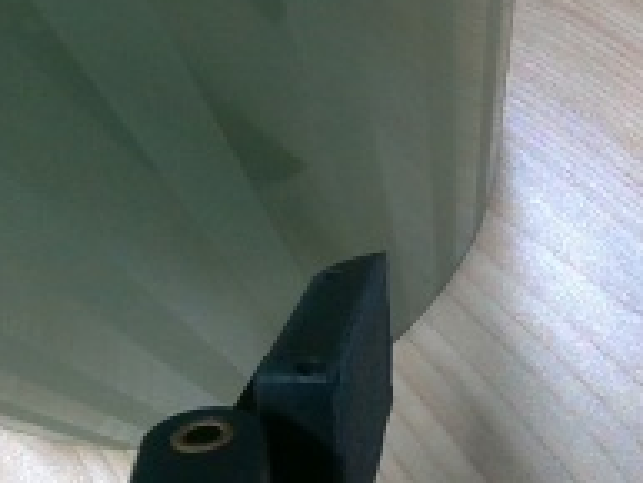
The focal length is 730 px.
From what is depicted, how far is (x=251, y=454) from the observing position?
6.7 cm

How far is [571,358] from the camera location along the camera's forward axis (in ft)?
0.49

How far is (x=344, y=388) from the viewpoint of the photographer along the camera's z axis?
0.250ft

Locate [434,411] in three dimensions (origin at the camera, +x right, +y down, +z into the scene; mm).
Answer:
(24, 36, 152)

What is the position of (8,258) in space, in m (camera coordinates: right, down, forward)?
(-0.038, 0.002, 0.098)

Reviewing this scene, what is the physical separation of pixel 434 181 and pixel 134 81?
6.7 cm

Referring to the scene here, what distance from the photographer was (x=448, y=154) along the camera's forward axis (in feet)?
0.44

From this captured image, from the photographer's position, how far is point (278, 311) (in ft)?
0.41

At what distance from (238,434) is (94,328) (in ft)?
0.18

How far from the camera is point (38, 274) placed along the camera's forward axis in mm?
103

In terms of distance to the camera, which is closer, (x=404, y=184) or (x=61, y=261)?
(x=61, y=261)

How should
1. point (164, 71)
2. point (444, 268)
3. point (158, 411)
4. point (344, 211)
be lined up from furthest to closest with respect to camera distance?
1. point (444, 268)
2. point (158, 411)
3. point (344, 211)
4. point (164, 71)

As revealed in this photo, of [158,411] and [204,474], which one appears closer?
[204,474]

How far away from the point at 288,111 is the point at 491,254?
0.08 meters

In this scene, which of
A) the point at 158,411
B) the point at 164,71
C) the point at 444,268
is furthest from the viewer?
the point at 444,268

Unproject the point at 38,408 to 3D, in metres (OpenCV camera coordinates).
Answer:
(-0.047, 0.029, 0.133)

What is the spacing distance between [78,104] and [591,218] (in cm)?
12.2

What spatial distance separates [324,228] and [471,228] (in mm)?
67

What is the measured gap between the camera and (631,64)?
0.19m

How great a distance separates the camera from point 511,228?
17.1cm

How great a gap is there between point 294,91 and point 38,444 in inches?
4.49

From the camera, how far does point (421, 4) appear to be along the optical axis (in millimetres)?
102

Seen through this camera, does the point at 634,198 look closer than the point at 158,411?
No
